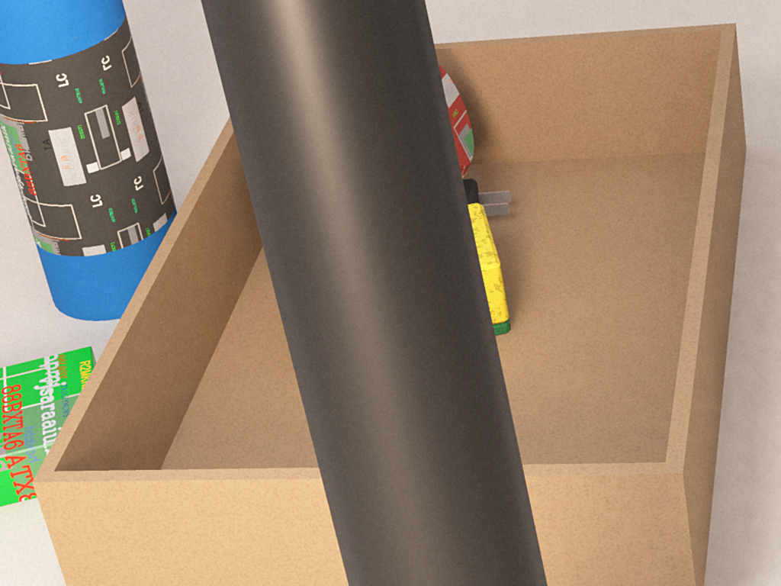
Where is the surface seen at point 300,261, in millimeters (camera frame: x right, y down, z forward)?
(-21, -7, 461)

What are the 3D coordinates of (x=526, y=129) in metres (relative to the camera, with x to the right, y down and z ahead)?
(0.075, -0.090, 1.104)

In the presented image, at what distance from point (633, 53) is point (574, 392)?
22.9cm

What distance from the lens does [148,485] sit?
2.616 feet

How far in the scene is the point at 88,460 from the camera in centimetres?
84.7

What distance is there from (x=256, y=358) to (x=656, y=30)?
0.276 meters

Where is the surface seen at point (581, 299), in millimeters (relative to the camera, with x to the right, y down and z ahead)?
(94, 3, 988)

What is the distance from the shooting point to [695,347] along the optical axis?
810mm

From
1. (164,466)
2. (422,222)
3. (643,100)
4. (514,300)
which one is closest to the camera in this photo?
(422,222)

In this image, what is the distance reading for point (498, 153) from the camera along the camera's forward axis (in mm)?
1116

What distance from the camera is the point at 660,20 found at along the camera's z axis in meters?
1.245

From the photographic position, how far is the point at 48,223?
1028mm

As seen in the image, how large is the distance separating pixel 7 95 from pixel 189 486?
0.284 metres

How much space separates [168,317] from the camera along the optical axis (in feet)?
3.094

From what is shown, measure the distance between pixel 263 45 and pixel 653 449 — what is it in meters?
0.476

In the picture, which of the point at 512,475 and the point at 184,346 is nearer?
the point at 512,475

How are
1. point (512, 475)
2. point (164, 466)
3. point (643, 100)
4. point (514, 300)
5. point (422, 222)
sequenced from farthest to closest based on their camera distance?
point (643, 100)
point (514, 300)
point (164, 466)
point (512, 475)
point (422, 222)

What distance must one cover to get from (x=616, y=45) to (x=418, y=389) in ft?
2.056

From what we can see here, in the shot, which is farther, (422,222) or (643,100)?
(643,100)

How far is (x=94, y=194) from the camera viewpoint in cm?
101.3

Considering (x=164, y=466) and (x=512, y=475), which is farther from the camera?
(x=164, y=466)

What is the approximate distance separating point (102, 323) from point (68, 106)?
125 millimetres

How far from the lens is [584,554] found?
2.538 ft
